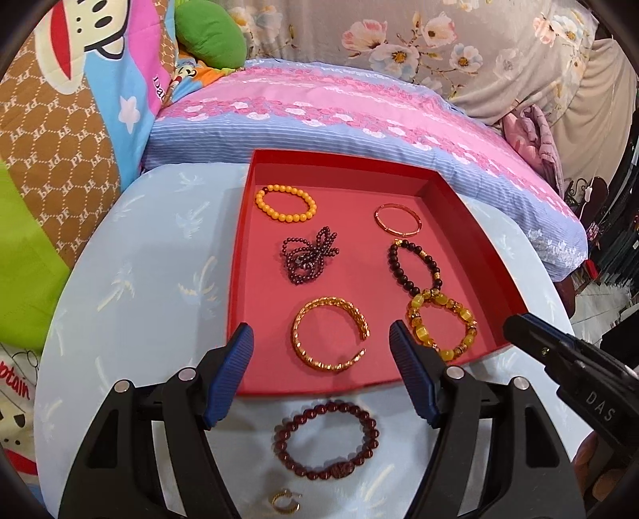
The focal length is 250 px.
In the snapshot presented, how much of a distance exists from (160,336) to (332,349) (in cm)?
13.1

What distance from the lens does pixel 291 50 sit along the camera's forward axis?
2.477 ft

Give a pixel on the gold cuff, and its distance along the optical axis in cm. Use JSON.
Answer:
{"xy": [330, 335], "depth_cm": 17.7}

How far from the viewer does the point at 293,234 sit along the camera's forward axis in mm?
237

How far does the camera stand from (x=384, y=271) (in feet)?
0.744

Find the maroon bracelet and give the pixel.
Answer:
[326, 441]

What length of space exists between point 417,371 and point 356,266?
0.494 feet

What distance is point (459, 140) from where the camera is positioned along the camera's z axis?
0.503 meters

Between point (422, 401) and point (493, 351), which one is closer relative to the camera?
point (422, 401)

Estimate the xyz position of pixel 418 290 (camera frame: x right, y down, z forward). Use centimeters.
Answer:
(9.0, 2.8, 21.0)

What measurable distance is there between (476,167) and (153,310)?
556 mm

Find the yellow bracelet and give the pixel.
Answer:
(441, 329)

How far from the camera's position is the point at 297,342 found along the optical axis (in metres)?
0.165

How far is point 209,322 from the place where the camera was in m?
0.168

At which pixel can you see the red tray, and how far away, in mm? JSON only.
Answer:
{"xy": [479, 240], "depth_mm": 223}

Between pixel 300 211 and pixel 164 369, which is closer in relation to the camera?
pixel 164 369

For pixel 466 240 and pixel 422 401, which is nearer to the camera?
pixel 422 401

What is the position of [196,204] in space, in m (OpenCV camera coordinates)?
(-0.138, -0.062, 0.247)

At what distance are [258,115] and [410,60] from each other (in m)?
0.912

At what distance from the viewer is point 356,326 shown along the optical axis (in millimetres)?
185

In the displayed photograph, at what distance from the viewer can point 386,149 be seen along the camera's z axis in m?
0.352
